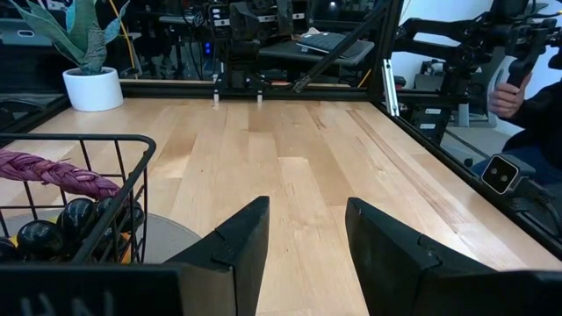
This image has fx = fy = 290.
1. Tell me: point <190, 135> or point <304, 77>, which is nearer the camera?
Point <190, 135>.
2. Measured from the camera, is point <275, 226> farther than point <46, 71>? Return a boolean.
False
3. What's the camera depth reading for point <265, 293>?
Approximately 0.26 metres.
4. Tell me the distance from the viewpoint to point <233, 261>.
Approximately 0.06 metres.
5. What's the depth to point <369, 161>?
Approximately 0.52 metres.
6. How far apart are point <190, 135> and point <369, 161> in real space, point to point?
Approximately 0.35 metres.
